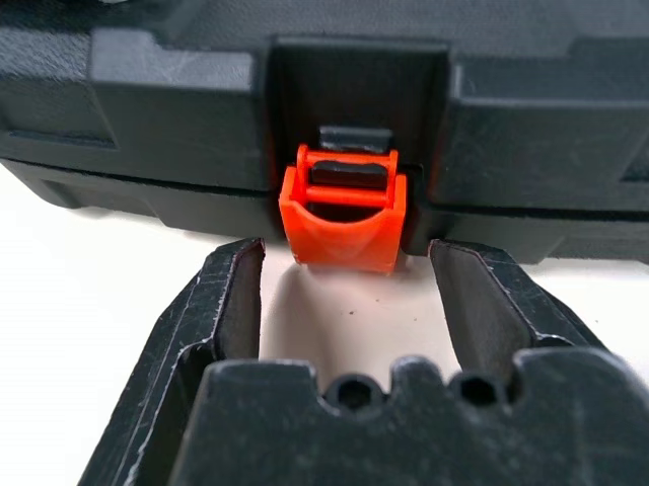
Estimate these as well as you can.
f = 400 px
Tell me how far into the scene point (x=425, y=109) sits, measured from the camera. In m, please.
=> 0.081 metres
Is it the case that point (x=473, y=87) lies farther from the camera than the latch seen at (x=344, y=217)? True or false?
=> false
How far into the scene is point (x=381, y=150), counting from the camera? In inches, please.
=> 3.5 inches
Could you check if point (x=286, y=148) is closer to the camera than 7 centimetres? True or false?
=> false
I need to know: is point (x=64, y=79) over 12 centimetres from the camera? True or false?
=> false
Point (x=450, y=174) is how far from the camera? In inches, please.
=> 3.2 inches
